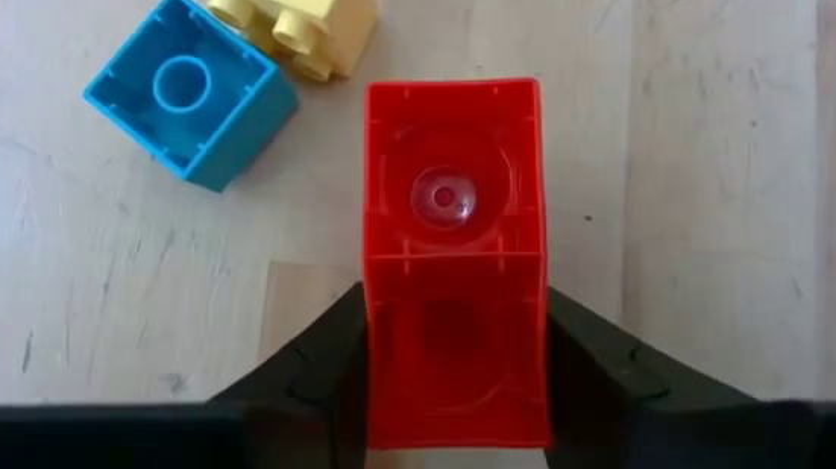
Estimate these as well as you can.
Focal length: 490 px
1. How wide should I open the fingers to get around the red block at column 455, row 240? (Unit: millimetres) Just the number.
31
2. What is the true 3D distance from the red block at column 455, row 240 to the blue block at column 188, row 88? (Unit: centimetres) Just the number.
7.0
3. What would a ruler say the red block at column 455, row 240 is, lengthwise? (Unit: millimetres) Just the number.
65
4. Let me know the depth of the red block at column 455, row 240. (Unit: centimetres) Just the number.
9.2
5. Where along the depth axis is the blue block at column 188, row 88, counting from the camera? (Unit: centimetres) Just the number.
11.2
